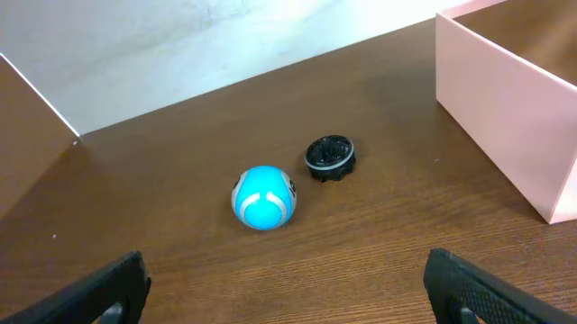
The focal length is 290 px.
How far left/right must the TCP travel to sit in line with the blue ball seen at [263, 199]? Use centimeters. 2.1 centimeters left to line up with the blue ball seen at [263, 199].
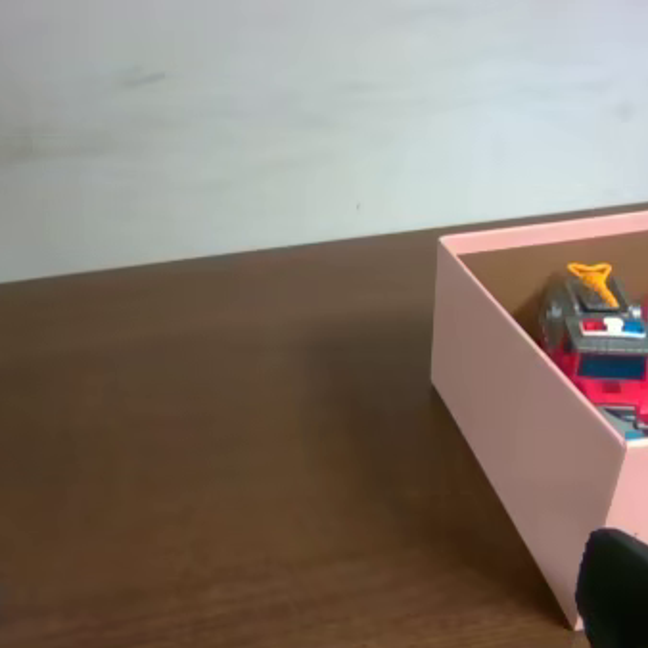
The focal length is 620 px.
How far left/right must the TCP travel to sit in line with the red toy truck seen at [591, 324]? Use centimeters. 16.0 centimeters right to line up with the red toy truck seen at [591, 324].
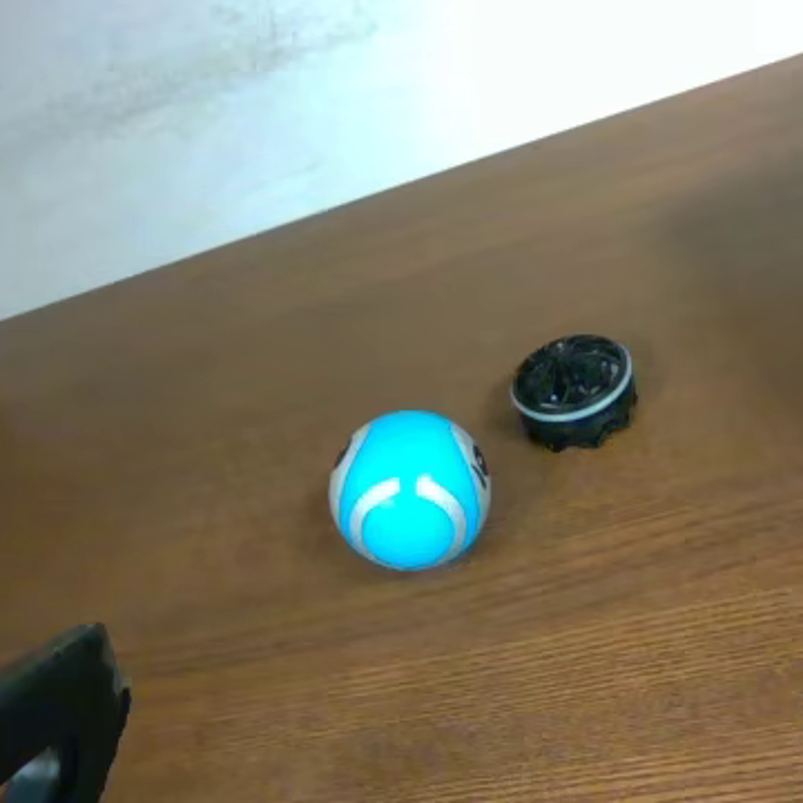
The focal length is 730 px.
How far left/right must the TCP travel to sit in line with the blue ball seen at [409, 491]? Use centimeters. 2.1 centimeters left to line up with the blue ball seen at [409, 491].
